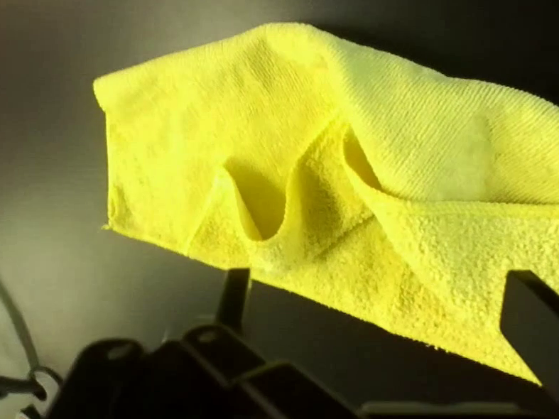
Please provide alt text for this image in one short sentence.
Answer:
A crumpled yellow towel lies on a dark surface near black gripper parts.
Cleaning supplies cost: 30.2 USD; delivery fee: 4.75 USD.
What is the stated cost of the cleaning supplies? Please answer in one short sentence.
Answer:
The cleaning supplies cost 30.2 USD.
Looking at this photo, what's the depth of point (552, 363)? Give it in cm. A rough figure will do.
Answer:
13 centimetres
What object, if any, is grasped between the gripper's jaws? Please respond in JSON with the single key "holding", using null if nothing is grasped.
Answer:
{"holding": null}
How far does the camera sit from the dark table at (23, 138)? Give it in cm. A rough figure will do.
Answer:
39 centimetres
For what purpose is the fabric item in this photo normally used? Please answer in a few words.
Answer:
Wiping or drying things
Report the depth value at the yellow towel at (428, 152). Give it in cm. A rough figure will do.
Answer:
21 centimetres
